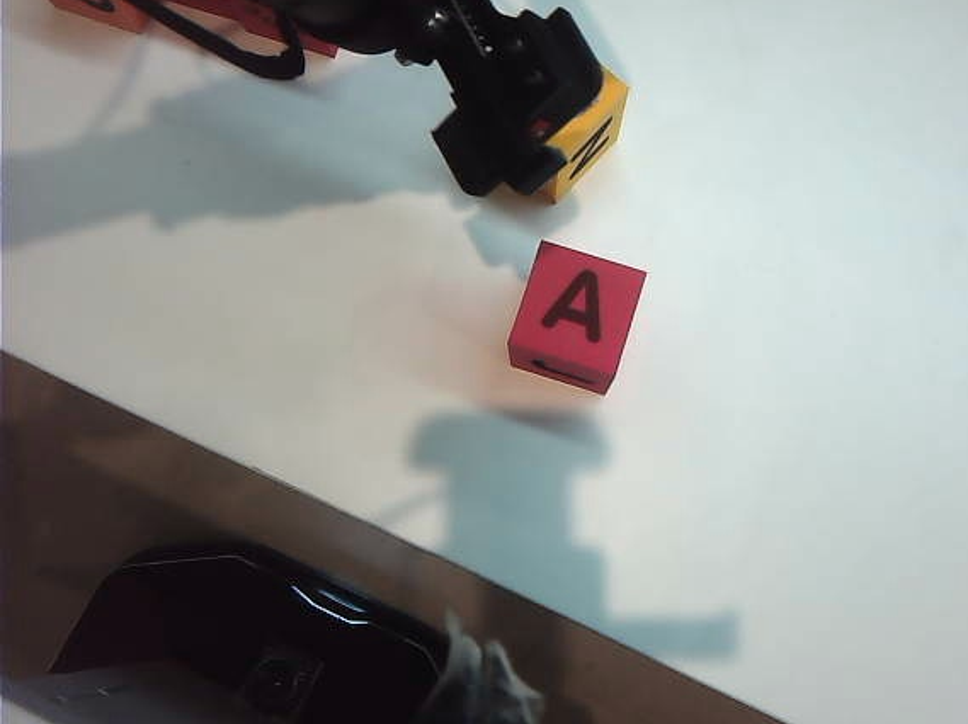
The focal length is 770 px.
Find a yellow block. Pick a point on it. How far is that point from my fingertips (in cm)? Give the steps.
Where the fingertips would meet: at (481, 670), depth: about 9.6 cm
Yellow block: at (591, 133), depth: about 36.3 cm
Forward = object depth - fingertip depth = 36.3 - 9.6 = 26.7 cm
Right of the fingertips: about 2.6 cm
Down from the fingertips: about -14.8 cm
Straight-line distance = sqrt(forward^2 + right^2 + down^2) = sqrt(26.7^2 + 2.6^2 + (-14.8)^2) = 30.6 cm
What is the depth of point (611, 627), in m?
0.366
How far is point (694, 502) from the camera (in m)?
0.379
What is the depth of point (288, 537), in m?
1.095
